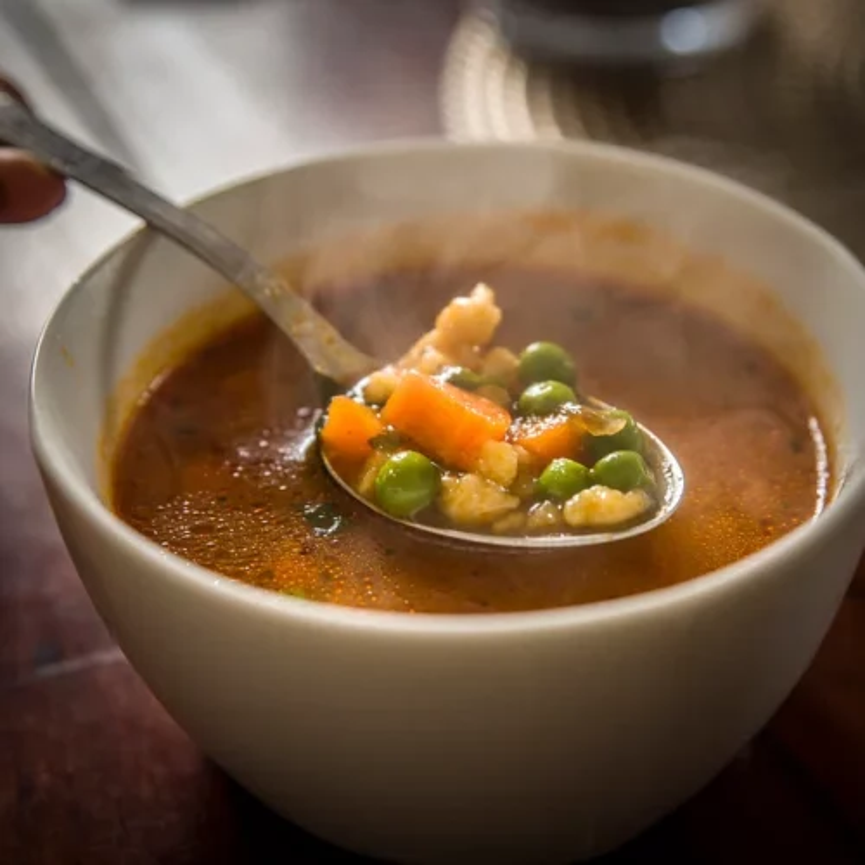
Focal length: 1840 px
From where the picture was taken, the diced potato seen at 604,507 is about 255 millimeters away.
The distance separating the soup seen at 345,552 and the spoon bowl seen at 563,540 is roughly 30 millimeters.
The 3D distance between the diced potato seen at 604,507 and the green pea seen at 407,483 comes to 27 millimeters.
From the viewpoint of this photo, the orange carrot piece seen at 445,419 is 264 millimeters away.
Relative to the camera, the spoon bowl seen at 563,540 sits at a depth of 255 millimeters.
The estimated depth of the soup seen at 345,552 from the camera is 255 millimeters.
